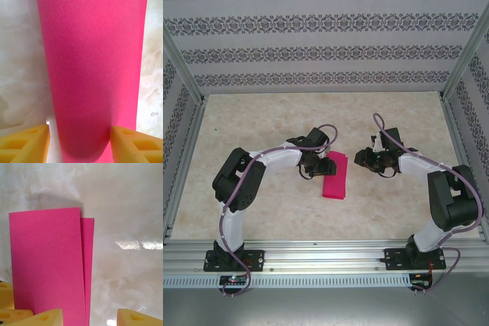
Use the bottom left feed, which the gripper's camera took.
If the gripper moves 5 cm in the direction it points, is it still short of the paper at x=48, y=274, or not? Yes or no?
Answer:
Yes
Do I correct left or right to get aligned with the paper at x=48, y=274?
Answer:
Left
